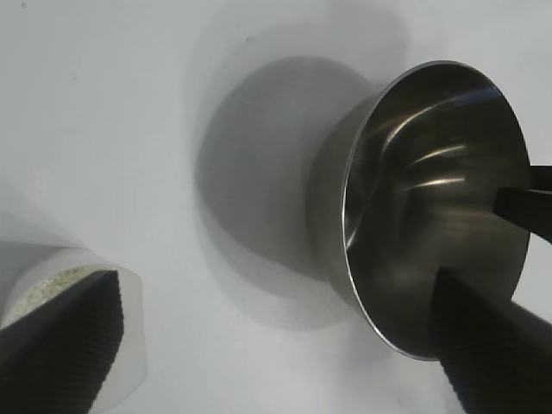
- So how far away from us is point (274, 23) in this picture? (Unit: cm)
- About 36.1 centimetres.
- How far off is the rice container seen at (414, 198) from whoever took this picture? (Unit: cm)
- Somewhere near 38.0 centimetres.
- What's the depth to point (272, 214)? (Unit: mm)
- About 359 millimetres.
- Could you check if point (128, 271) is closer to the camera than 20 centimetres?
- no
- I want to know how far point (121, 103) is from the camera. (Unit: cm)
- Its depth is about 29.7 centimetres.
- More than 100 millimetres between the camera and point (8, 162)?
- yes
